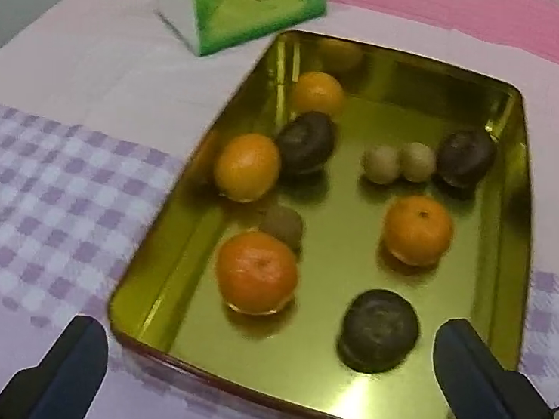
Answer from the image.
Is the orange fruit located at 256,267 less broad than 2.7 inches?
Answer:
yes
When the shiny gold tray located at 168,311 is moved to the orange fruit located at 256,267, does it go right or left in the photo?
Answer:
right
